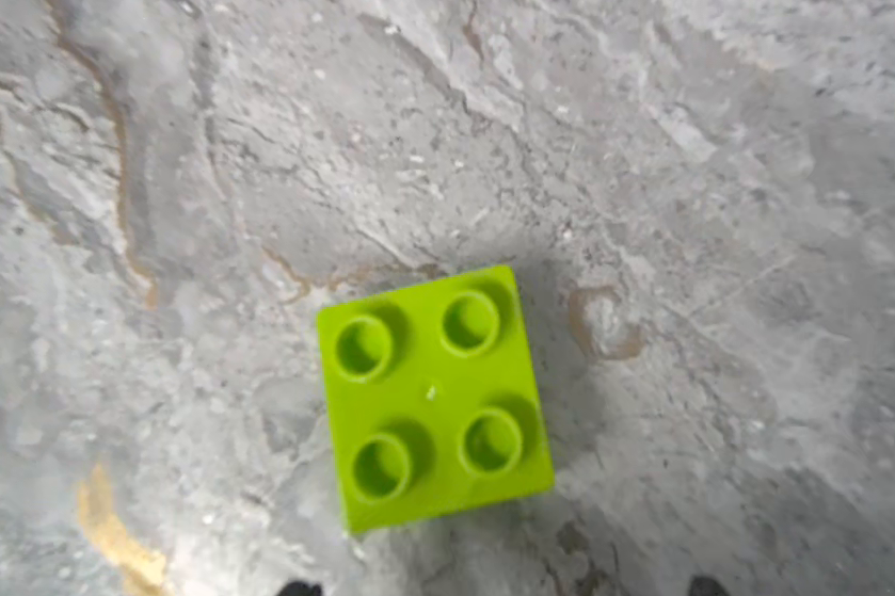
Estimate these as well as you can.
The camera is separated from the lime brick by 10.4 centimetres.
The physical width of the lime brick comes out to 3.0 centimetres.
